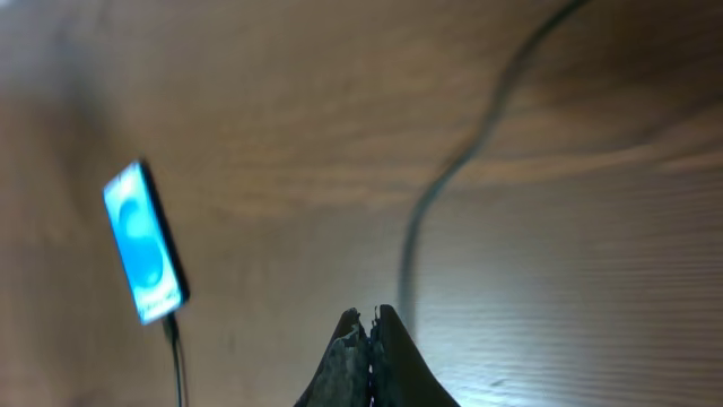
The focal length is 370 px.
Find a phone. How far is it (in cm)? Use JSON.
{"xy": [139, 225], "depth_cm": 37.9}
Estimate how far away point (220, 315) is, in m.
0.345
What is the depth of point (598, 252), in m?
0.221
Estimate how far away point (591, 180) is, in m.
0.222
